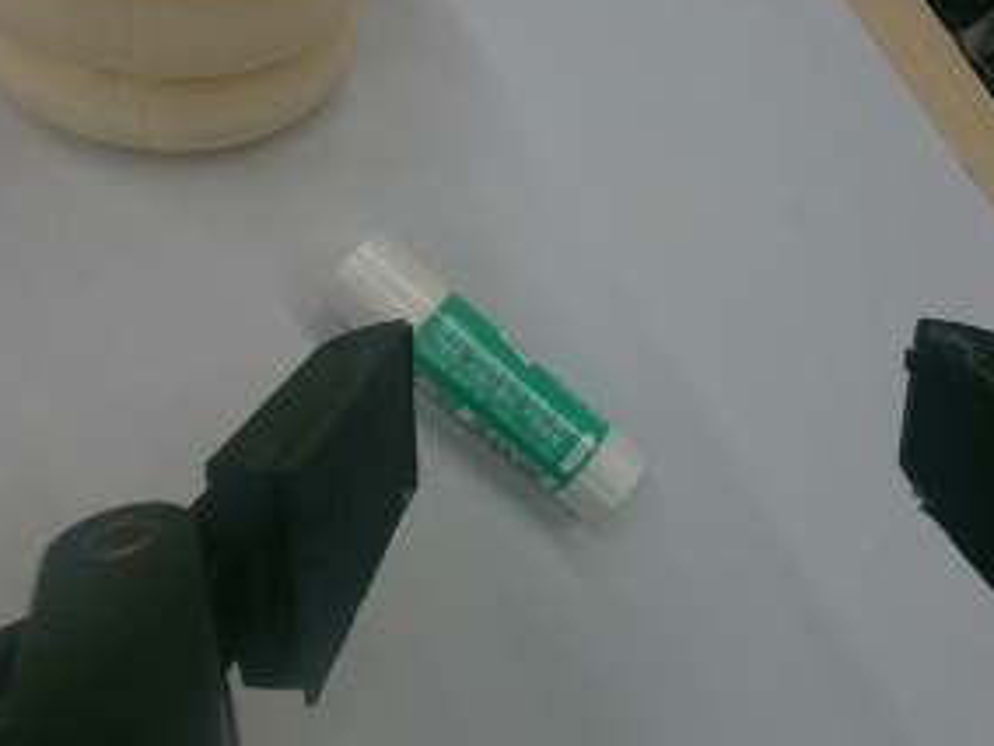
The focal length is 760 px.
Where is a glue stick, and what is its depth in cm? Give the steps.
Location: (491, 397)
Opposite edges: (344, 260), (625, 498)
Span in pixels = sqrt((625 - 344)^2 + (498 - 260)^2) = 368 px
True span ≈ 9.5 cm
Distance from the camera = focal length * true span / span in pixels = 760 * 9.5 / 368 = 19.6 cm
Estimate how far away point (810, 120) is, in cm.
31.8
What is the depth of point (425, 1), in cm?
25.8
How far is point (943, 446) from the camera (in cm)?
9.1
